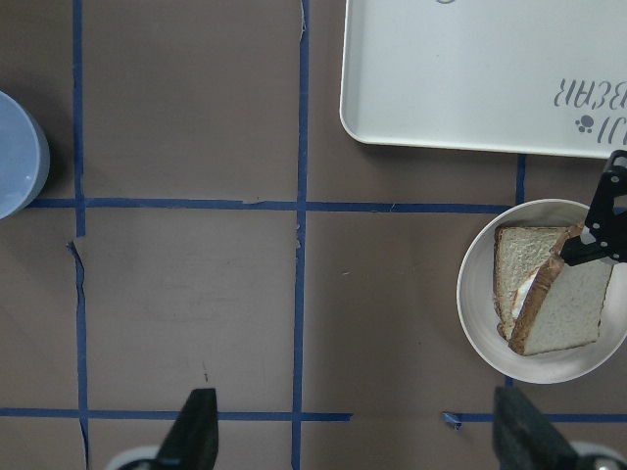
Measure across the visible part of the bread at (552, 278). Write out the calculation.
Actual size ~ 12.7 cm
Edges: (551, 228), (555, 349)
Size in the image = sqrt((555 - 551)**2 + (349 - 228)**2) = 121 px
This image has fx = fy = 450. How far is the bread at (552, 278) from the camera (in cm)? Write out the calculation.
Depth = focal length * actual size / size in the image = 450 * 12.7 / 121 = 47.2 cm
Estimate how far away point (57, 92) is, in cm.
48.1
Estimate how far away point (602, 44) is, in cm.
48.7
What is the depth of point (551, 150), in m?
0.49
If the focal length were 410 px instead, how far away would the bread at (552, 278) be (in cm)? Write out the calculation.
Depth = focal length * actual size / size in the image = 410 * 12.7 / 121 = 43.0 cm
